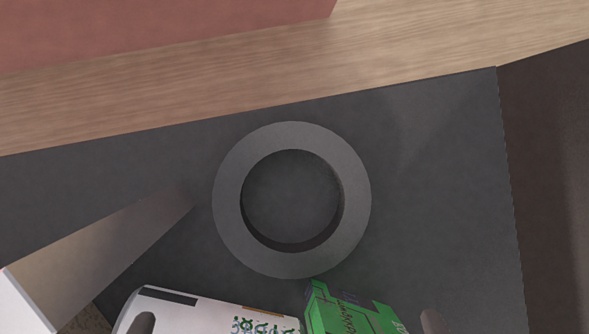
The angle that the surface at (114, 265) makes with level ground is 90°.
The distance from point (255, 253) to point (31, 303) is 7in.
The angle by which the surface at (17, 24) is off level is 90°.
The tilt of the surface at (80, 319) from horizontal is 90°.
